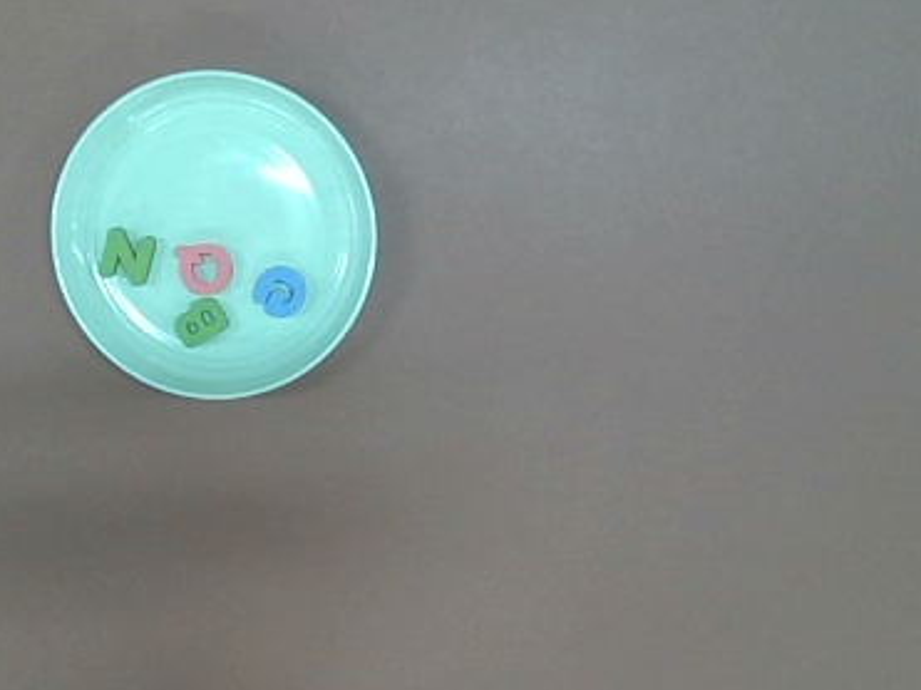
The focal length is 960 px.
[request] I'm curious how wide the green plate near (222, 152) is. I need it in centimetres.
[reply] Width-wise, the green plate near (222, 152) comes in at 19.9 centimetres.
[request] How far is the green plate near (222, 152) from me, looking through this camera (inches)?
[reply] The camera is separated from the green plate near (222, 152) by 23.5 inches.
